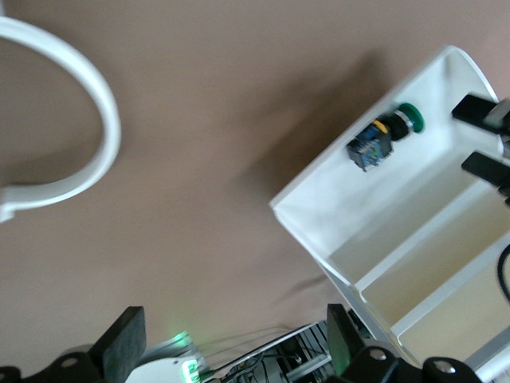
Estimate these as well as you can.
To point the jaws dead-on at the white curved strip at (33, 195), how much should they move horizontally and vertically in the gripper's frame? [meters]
0.208 meters to the left / 0.050 meters up
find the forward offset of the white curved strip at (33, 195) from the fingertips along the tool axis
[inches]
5.4 inches
